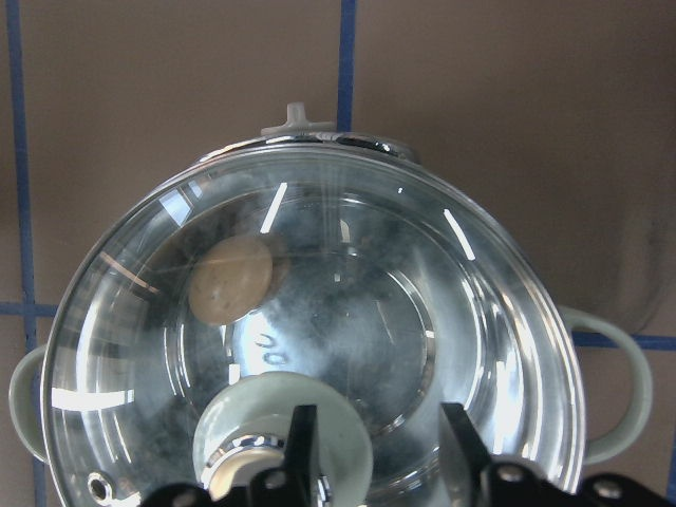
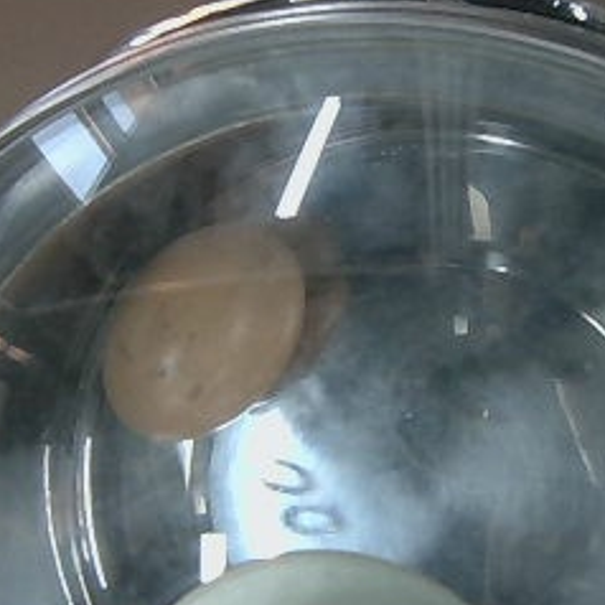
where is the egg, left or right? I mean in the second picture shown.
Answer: left
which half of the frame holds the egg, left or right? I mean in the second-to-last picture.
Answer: left
